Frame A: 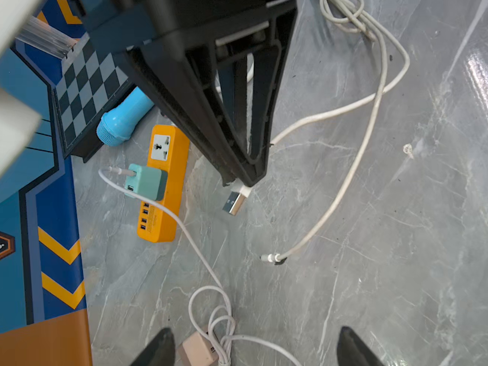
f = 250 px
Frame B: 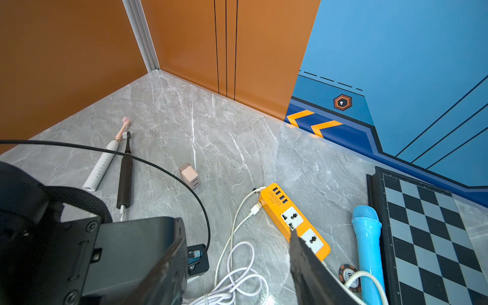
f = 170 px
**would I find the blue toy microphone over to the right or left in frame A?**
Left.

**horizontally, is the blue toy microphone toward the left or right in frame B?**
Right.

